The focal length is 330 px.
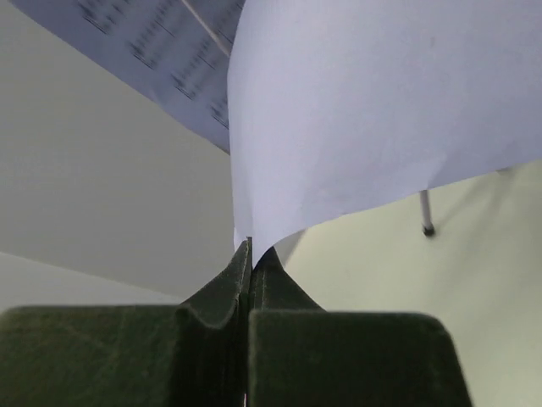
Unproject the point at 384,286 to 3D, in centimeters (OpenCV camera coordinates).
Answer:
(22.4, 15.9, 66.9)

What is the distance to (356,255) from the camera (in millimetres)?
757

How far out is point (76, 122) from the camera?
612 millimetres

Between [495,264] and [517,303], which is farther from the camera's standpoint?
[495,264]

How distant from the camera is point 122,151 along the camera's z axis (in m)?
0.67

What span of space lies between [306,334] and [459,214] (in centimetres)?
66.8

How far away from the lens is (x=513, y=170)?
0.56 meters

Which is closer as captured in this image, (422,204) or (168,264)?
(422,204)

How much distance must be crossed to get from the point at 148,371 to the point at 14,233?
0.78 metres

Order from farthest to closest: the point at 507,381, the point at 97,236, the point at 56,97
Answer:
the point at 97,236
the point at 56,97
the point at 507,381

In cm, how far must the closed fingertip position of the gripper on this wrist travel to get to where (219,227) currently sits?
68.3

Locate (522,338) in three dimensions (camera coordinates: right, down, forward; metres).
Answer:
(0.351, 0.184, 0.461)

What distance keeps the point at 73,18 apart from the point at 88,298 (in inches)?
21.25

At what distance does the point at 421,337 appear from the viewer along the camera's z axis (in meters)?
0.03

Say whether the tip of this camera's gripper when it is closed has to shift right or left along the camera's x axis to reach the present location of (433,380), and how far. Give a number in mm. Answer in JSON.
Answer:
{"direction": "right", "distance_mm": 21}

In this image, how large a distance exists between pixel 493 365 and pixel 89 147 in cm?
77.5

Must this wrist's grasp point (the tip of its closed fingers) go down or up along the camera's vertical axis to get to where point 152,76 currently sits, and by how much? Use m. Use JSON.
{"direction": "up", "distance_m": 0.130}

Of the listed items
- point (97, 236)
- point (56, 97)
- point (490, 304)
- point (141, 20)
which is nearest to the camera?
point (141, 20)

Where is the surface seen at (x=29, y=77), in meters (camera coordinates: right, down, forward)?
(-0.414, -0.220, 0.557)

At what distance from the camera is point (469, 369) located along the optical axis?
0.50 m

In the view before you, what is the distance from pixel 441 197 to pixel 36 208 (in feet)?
2.59

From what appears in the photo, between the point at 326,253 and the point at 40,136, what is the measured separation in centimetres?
65.4

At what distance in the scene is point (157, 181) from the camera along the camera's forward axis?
71.7cm

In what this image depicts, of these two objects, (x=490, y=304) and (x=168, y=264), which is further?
(x=168, y=264)

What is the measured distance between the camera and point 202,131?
318 millimetres

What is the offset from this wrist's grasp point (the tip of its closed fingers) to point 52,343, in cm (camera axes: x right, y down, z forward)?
(-1.5, -0.6, -11.8)

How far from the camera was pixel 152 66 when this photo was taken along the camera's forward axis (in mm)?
277
